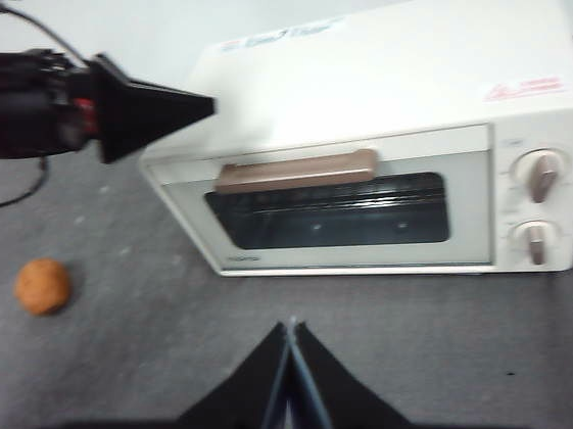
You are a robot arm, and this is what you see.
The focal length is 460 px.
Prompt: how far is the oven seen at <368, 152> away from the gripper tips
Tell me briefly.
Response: approx 25 centimeters

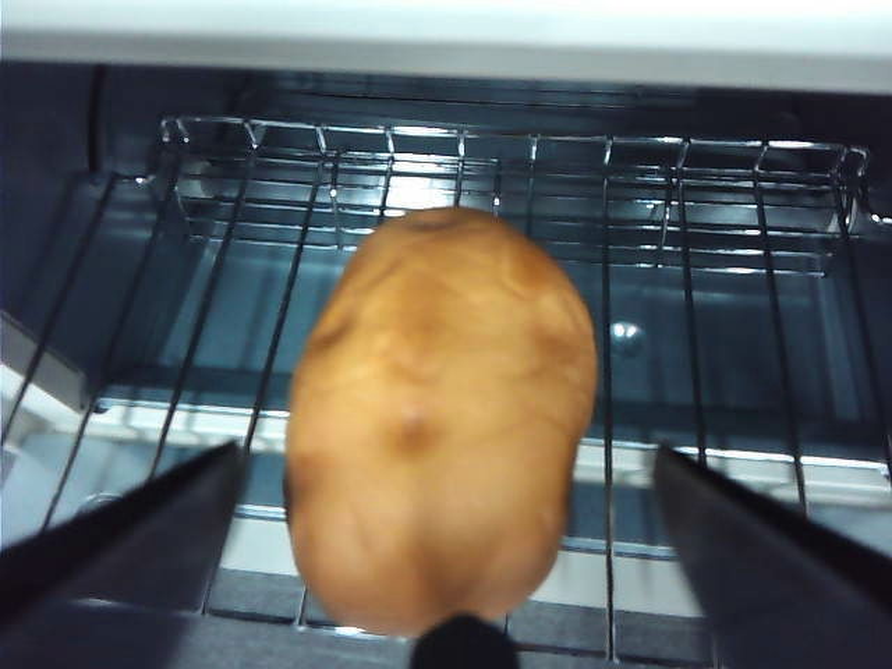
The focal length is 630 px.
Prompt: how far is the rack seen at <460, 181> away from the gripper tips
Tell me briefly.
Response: approx 16 centimeters

